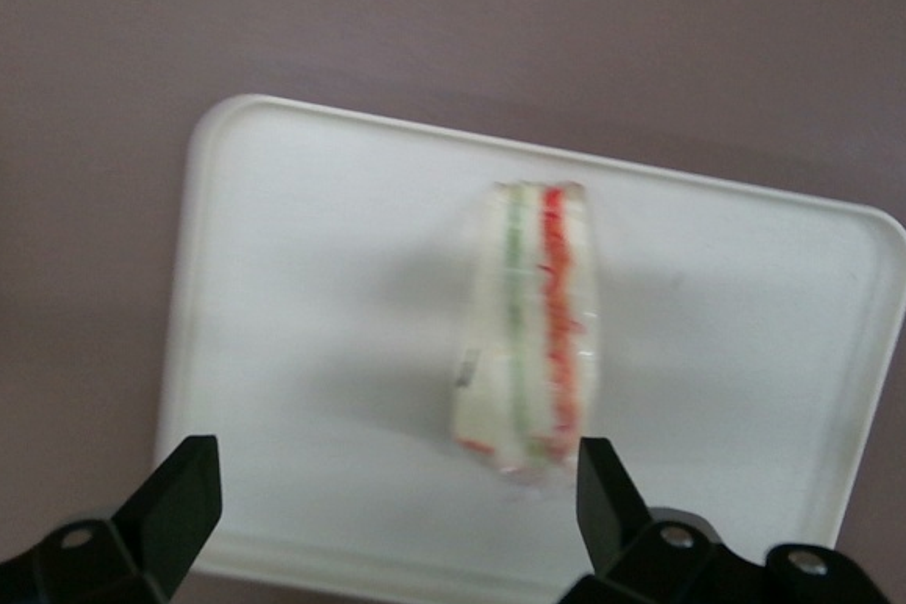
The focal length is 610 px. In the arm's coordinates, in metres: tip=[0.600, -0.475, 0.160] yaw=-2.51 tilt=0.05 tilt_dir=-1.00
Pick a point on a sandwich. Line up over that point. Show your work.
Sandwich: at (526, 330)
Spot straight below the gripper: (423, 313)
Offset right in the picture ≈ 0.051 m
Offset up in the picture ≈ -0.001 m
Picture right, in the arm's axes = (cos(yaw), sin(yaw)) = (cos(-2.51), sin(-2.51)) = (-0.807, -0.590)
Picture up, in the arm's axes = (-sin(yaw), cos(yaw)) = (0.590, -0.807)
Move = offset right × picture right + offset up × picture up = 0.051 × (-0.807, -0.590) + (-0.001) × (0.590, -0.807) = (-0.042, -0.029) m
New position = tip + move = (0.600, -0.475) + (-0.042, -0.029) = (0.558, -0.504) m
Length of the move = √((-0.042)² + (-0.029)²) = 0.051 m
Lined up to begin with (within 0.02 m)? 0.051 ≥ 0.02, so no
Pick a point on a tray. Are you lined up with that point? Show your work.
Tray: at (302, 304)
Spot straight below the gripper: (423, 313)
Offset right in the picture ≈ -0.064 m
Offset up in the picture ≈ 0.006 m
Picture right, in the arm's axes = (cos(yaw), sin(yaw)) = (cos(-2.51), sin(-2.51)) = (-0.807, -0.590)
Picture up, in the arm's axes = (-sin(yaw), cos(yaw)) = (0.590, -0.807)
Move = offset right × picture right + offset up × picture up = -0.064 × (-0.807, -0.590) + 0.006 × (0.590, -0.807) = (0.055, 0.033) m
New position = tip + move = (0.600, -0.475) + (0.055, 0.033) = (0.655, -0.442) m
Length of the move = √(0.055² + 0.033²) = 0.064 m
Lined up (within 0.02 m)? 0.064 ≥ 0.02, so no
